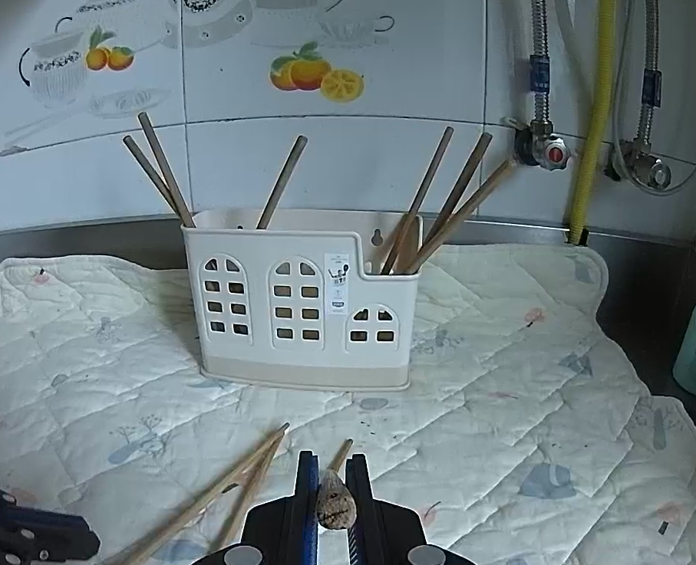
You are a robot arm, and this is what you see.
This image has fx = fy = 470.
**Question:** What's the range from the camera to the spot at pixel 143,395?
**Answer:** ~385 millimetres

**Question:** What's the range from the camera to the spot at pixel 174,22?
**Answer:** ~450 millimetres

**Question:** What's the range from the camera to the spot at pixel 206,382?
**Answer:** ~407 millimetres

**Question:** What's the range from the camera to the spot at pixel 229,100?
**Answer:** ~488 millimetres

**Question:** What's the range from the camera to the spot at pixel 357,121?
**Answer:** ~497 millimetres

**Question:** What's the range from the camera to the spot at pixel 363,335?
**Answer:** ~388 millimetres

